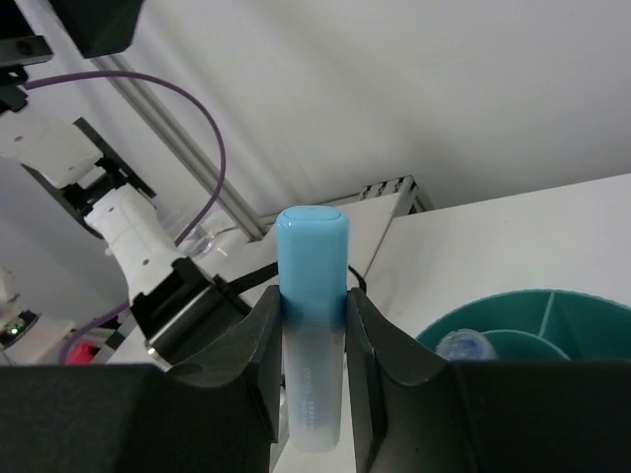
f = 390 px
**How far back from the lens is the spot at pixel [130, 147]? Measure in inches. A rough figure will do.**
33

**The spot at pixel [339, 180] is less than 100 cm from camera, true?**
Yes.

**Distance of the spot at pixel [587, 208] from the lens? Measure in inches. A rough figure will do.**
14

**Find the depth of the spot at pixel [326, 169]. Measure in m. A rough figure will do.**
0.67

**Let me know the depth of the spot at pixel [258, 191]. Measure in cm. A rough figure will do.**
81

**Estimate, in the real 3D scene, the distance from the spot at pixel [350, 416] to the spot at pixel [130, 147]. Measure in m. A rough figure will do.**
0.77

